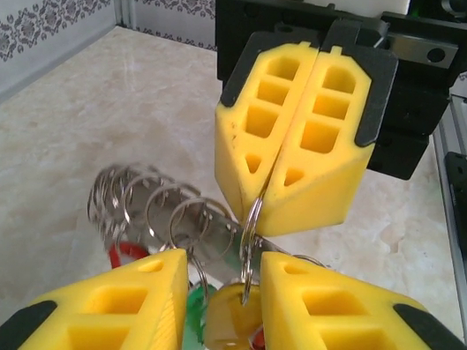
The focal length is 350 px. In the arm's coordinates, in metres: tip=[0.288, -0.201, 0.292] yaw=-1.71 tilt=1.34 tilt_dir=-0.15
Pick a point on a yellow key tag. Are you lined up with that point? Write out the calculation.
Yellow key tag: pixel (232, 323)
Going straight down, the gripper lands at: (222, 285)
Gap right in the picture ≈ 0.003 m
Gap up in the picture ≈ -0.009 m
Picture right, in the arm's axes = (cos(yaw), sin(yaw)) = (cos(-1.71), sin(-1.71)) = (-0.139, -0.990)
Picture up, in the arm's axes = (-sin(yaw), cos(yaw)) = (0.990, -0.139)
Move = gap right * picture right + gap up * picture up = 0.003 * (-0.139, -0.990) + (-0.009) * (0.990, -0.139) = (-0.009, -0.002) m
Goal = tip + move = (0.288, -0.201) + (-0.009, -0.002) = (0.279, -0.203) m
Distance to move = sqrt((-0.009)^2 + (-0.002)^2) = 0.009 m
Lined up (within 0.02 m)? 0.009 < 0.02, so yes
